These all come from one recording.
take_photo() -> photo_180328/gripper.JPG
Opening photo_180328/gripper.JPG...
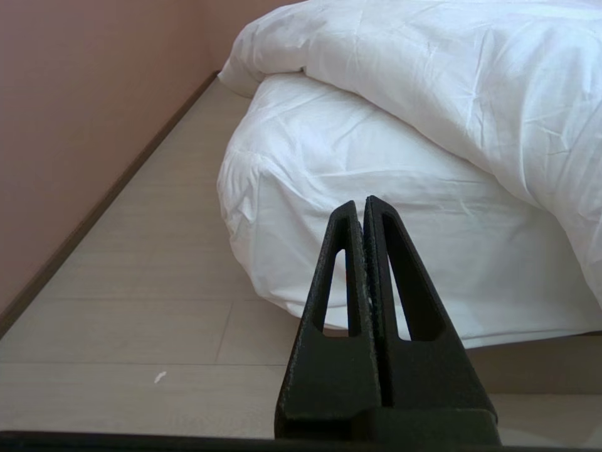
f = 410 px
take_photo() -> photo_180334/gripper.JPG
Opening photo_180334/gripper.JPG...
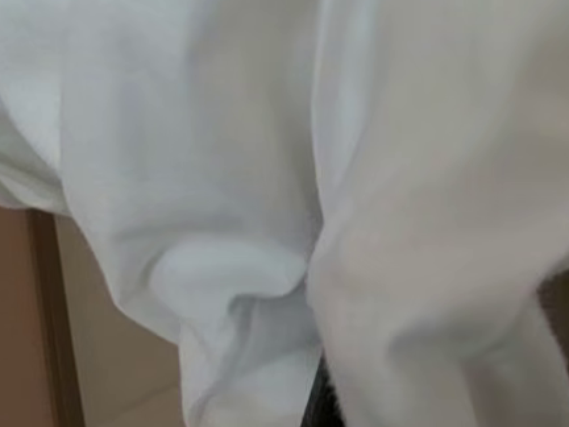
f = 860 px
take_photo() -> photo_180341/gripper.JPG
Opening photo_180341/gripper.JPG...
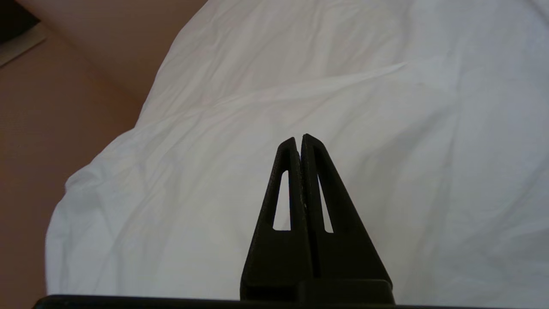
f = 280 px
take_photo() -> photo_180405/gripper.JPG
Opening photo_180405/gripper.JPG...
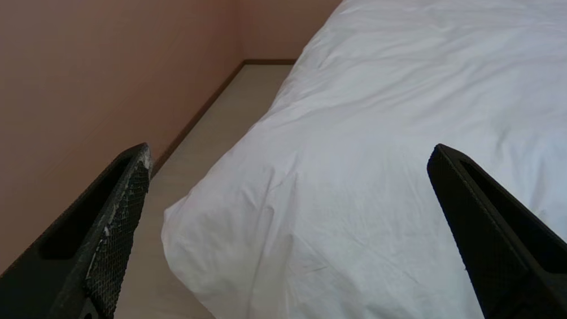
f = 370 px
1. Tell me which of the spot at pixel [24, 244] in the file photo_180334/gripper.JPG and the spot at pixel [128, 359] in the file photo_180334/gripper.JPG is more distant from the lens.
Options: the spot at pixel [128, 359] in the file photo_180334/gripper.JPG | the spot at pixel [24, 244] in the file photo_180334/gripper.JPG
the spot at pixel [24, 244] in the file photo_180334/gripper.JPG
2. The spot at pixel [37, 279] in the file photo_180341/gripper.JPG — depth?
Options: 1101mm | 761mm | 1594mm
1101mm
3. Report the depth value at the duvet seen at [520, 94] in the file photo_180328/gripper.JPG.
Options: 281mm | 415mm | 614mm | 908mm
415mm
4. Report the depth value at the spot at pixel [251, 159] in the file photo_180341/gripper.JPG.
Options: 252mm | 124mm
252mm
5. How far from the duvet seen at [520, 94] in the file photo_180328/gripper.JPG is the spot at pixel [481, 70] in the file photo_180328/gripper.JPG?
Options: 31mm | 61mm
61mm
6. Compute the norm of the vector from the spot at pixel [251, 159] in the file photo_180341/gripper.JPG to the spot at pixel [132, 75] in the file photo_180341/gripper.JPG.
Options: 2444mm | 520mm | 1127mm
2444mm
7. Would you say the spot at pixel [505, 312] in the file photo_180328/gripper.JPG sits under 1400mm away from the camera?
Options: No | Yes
Yes
